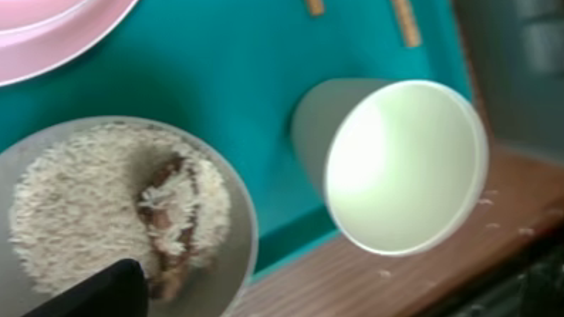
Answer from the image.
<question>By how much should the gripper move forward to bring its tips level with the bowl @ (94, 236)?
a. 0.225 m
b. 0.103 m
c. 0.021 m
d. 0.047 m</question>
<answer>b</answer>
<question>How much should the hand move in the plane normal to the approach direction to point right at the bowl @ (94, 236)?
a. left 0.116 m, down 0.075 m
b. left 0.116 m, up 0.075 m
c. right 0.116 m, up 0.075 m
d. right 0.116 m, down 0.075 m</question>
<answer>a</answer>
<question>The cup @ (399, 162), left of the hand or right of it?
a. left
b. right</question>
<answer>b</answer>
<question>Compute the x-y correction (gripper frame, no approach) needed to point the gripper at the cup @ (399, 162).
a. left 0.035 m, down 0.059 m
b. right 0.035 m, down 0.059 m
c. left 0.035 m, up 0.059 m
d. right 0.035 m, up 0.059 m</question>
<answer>b</answer>
